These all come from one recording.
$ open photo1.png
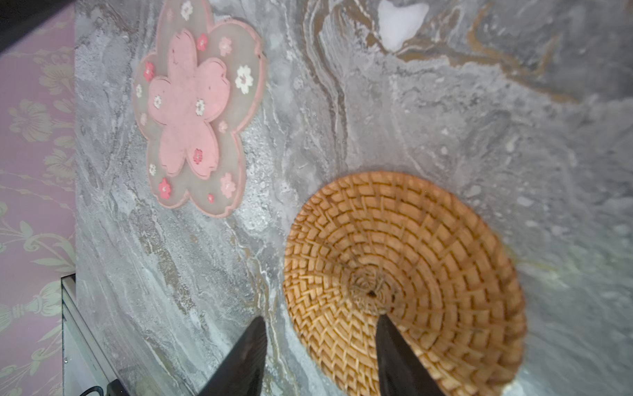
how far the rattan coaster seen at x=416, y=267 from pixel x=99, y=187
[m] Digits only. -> 0.349
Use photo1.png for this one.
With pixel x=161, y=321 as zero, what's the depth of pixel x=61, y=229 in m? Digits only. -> 0.155
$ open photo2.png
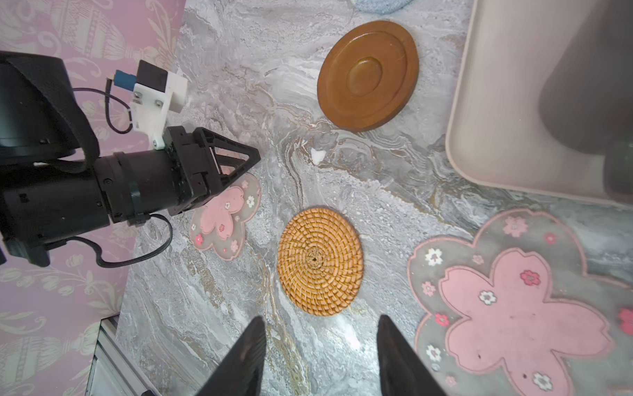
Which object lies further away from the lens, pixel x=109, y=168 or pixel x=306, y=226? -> pixel x=306, y=226
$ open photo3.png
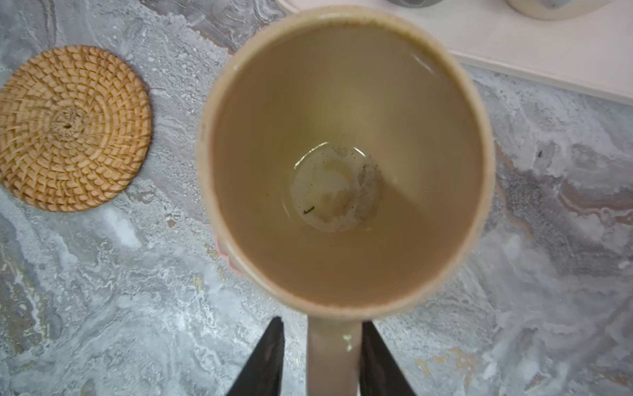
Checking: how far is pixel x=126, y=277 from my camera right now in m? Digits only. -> 0.167
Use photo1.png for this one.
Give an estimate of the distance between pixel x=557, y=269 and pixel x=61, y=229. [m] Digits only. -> 0.580
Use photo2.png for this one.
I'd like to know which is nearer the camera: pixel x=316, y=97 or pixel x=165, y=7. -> pixel x=316, y=97
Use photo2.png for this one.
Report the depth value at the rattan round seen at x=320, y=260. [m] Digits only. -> 0.258
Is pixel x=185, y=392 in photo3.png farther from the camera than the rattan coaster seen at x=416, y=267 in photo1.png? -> yes
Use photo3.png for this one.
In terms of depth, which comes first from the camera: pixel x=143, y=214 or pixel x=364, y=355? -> pixel x=364, y=355
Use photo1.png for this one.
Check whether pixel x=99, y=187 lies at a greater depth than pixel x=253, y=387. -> yes
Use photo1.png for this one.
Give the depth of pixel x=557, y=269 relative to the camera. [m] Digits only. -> 0.079
